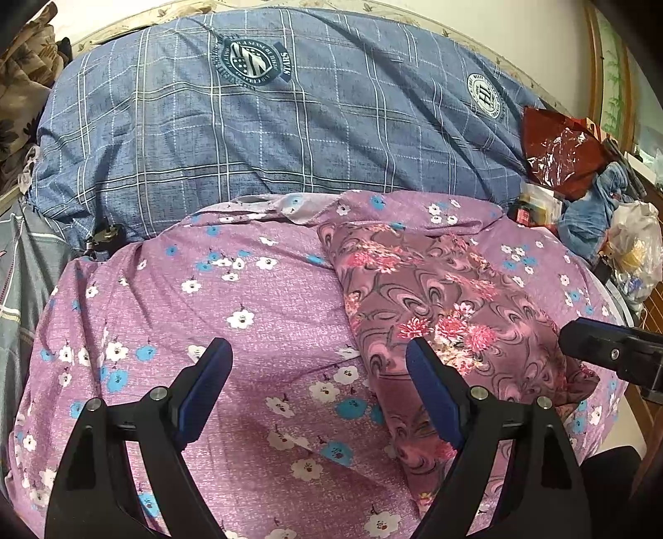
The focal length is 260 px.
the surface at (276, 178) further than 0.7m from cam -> no
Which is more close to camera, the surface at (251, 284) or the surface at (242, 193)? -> the surface at (251, 284)
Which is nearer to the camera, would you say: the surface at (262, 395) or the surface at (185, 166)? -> the surface at (262, 395)
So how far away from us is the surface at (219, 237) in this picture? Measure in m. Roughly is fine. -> around 0.33m
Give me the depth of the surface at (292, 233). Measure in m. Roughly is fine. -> around 0.34m
